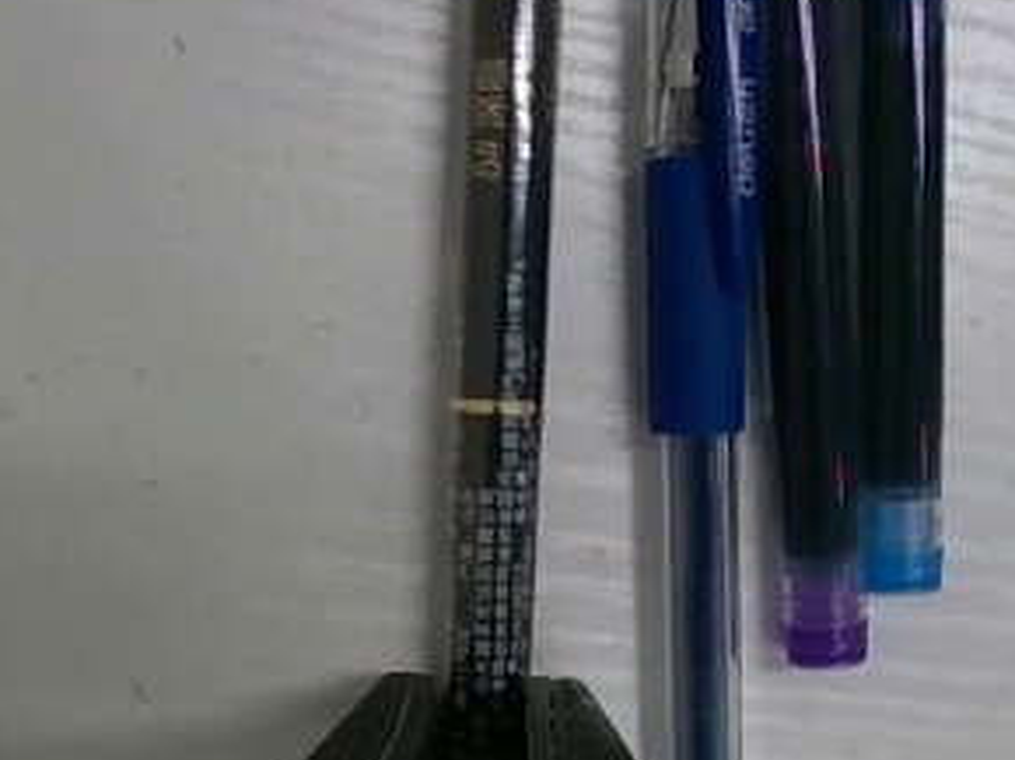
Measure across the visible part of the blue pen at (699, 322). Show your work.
True size ~ 1.0 cm
Endpoints: (649, 322), (747, 322)
Size in the image = 747 - 649 = 98 px
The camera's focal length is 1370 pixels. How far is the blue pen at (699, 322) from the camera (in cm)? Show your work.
Distance = focal length * true size / size in the image = 1370 * 1.0 / 98 = 14.0 cm
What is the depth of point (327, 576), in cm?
14.7
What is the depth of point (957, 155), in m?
0.154
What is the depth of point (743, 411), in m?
0.150
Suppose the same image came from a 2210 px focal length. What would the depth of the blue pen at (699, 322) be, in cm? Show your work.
Distance = focal length * true size / size in the image = 2210 * 1.0 / 98 = 22.6 cm
